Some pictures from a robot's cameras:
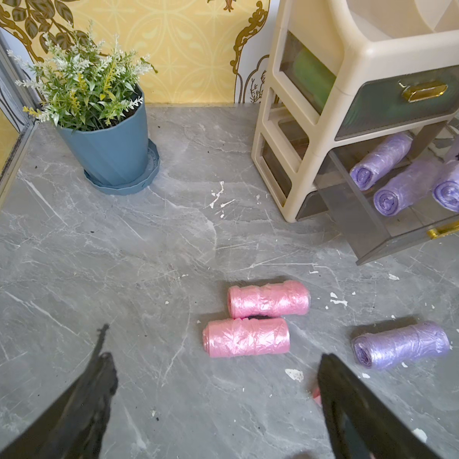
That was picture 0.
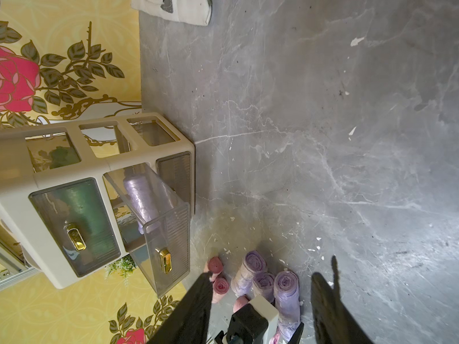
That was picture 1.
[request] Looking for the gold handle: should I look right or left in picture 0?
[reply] Right.
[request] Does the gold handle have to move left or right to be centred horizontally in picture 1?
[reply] Right.
